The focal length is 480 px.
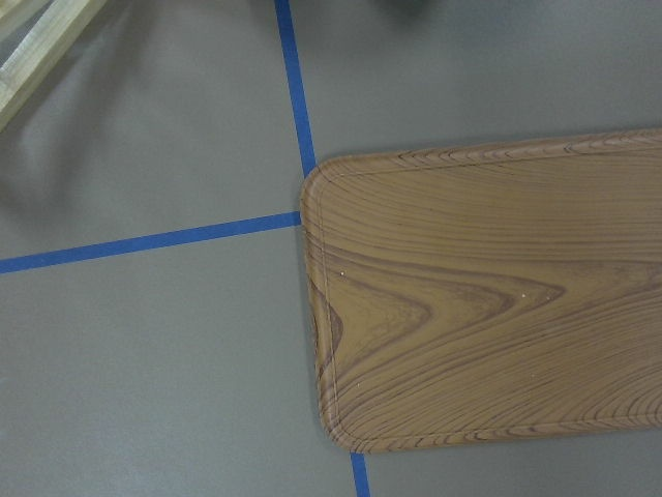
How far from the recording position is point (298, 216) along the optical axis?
34.9 centimetres

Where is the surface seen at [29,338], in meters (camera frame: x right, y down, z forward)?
(-0.223, 0.064, 0.354)

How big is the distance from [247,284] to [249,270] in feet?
0.03

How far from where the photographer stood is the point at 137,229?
1.145ft

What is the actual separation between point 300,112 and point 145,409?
0.25m

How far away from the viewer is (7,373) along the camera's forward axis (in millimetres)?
355

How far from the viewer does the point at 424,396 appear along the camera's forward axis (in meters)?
0.35

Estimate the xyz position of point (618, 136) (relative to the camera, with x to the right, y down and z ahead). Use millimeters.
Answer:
(202, -81, 339)

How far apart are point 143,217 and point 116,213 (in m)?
0.02

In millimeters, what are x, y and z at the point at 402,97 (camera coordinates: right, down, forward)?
(51, -110, 344)

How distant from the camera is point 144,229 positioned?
1.145ft

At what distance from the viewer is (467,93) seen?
1.129ft

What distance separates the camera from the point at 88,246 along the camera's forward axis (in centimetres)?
35.0

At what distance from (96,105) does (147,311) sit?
152 millimetres

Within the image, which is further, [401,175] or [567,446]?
[567,446]

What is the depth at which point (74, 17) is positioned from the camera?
1.057 ft

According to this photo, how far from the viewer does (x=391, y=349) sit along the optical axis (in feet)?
1.14

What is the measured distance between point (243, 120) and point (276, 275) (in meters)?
0.11

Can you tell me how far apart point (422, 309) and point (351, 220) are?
8.2 centimetres

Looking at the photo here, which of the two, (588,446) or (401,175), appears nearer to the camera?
(401,175)
